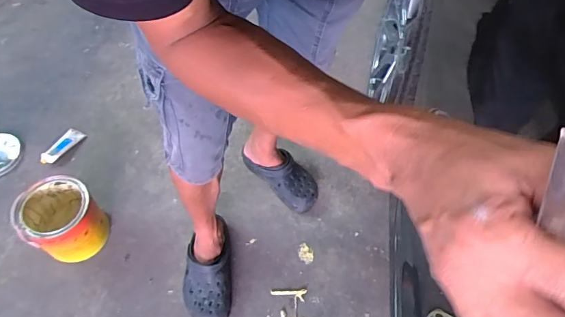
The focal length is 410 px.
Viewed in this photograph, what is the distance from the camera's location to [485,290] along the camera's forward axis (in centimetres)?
19.5

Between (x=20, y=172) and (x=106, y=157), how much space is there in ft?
0.783

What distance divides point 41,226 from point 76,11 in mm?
1127

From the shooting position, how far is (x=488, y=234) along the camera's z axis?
18.5cm

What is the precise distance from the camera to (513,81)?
57.0 cm

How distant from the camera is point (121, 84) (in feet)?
4.778

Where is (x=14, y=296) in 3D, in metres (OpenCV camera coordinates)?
(-0.639, 0.329, 0.977)

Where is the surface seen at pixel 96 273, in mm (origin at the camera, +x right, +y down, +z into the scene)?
(-459, 283, 1009)

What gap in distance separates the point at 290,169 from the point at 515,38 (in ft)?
2.200

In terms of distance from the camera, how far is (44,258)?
1.027 m

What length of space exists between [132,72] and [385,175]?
141.3cm

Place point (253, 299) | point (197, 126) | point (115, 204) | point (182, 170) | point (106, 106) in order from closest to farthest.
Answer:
point (197, 126) < point (182, 170) < point (253, 299) < point (115, 204) < point (106, 106)

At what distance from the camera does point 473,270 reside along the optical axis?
0.195 metres

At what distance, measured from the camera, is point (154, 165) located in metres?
1.192

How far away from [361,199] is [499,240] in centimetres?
98.1

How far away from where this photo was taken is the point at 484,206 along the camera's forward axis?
19.0 cm

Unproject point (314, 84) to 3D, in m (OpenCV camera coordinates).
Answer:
(0.023, -0.052, 0.289)

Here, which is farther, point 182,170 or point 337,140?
point 182,170

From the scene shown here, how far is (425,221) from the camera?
0.220m

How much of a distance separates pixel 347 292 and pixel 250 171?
0.428 meters

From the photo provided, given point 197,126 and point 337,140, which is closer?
point 337,140

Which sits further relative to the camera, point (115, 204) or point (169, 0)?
point (115, 204)

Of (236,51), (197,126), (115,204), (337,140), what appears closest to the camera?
(337,140)
